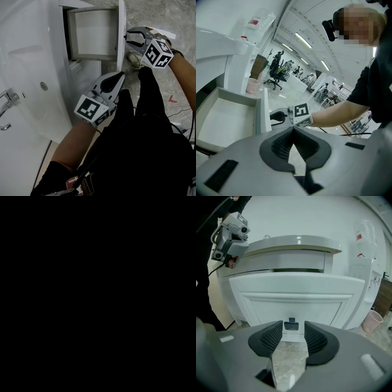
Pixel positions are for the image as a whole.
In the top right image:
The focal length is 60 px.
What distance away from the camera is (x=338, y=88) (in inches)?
191.65

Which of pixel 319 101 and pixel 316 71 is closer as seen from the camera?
pixel 319 101

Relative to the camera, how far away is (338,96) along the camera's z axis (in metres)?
4.769

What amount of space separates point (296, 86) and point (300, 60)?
137.14 inches

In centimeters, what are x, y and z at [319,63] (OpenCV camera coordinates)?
(234.6, -321.7, 485.4)

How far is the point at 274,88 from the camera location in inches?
76.45

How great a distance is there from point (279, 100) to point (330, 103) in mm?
4354

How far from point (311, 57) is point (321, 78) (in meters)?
2.141

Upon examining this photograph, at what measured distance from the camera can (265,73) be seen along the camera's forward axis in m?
2.828

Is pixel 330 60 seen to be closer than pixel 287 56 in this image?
Yes

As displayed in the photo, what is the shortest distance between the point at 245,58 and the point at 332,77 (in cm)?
620.8

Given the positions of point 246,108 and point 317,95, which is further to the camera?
point 317,95

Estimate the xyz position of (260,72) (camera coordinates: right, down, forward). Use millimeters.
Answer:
(-924, -717, 1423)

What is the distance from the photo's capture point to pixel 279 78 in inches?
72.35

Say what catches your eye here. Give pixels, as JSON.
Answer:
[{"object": "drawer", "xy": [226, 120]}]

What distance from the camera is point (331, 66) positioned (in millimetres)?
4011

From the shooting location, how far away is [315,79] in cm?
517.3

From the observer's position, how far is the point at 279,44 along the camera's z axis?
163.58 inches
